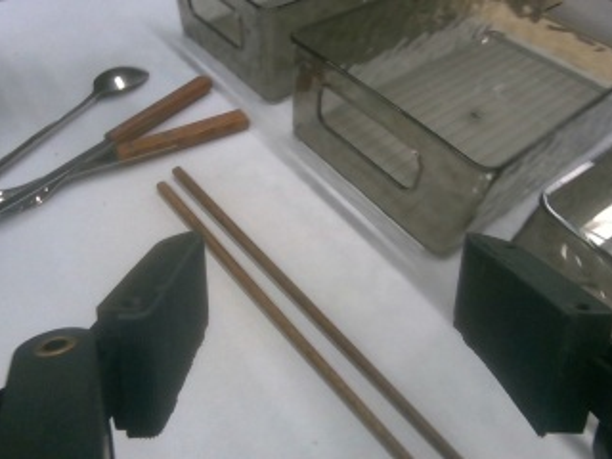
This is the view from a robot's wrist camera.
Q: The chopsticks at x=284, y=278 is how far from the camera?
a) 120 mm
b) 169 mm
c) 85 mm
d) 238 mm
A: d) 238 mm
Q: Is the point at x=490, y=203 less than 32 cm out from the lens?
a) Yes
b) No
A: a) Yes
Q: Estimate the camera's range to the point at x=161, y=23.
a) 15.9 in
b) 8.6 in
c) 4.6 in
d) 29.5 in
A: a) 15.9 in
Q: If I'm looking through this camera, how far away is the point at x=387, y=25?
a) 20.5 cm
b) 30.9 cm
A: b) 30.9 cm
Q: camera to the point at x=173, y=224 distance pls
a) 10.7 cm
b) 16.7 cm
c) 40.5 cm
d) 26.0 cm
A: d) 26.0 cm
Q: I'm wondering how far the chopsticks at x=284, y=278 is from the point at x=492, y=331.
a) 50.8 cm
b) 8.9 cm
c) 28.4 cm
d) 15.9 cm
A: d) 15.9 cm
